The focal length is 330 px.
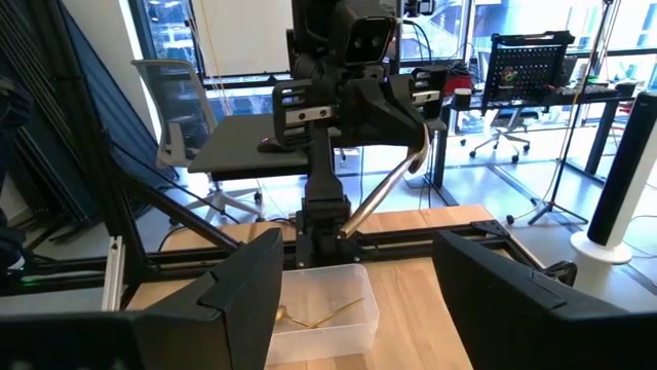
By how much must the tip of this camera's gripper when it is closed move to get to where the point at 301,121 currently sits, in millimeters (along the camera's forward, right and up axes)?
(181, -40, 73)

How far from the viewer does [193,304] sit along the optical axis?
0.059 metres

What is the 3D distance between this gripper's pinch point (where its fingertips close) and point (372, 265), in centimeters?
56.4

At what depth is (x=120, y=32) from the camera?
2.744 metres

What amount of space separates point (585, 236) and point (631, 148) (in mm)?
628

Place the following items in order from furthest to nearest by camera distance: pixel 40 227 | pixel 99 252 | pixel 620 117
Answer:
pixel 620 117 → pixel 40 227 → pixel 99 252

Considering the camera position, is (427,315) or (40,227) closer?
(427,315)

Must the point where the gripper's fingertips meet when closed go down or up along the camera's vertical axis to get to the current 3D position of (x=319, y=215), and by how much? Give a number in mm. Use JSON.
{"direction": "down", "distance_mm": 37}

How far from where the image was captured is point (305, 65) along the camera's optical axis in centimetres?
35.5

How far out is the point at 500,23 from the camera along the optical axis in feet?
10.864

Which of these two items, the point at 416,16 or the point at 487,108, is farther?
the point at 487,108

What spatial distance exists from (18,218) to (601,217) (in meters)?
3.939

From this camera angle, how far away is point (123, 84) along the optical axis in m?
2.864

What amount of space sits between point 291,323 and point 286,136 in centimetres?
35.9

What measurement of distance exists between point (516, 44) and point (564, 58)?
0.364 meters

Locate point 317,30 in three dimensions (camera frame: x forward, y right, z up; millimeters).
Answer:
(336, -18, 156)

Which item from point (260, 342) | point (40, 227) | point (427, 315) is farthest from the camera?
point (40, 227)

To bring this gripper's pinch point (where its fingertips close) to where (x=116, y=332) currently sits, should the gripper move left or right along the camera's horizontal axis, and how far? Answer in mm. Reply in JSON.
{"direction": "left", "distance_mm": 33}

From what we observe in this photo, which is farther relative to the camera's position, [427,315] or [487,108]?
[487,108]

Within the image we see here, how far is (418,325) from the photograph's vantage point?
51.9 centimetres

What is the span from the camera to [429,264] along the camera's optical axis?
0.649 metres

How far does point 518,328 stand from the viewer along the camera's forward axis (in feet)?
0.217

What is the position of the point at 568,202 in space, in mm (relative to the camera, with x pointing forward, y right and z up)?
(2524, 1786, -142)

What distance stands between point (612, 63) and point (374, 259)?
4190 millimetres

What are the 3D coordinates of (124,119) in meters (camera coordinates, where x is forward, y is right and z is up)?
(2.731, -1.742, 0.535)

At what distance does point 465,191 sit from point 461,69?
0.969m

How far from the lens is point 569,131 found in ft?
7.143
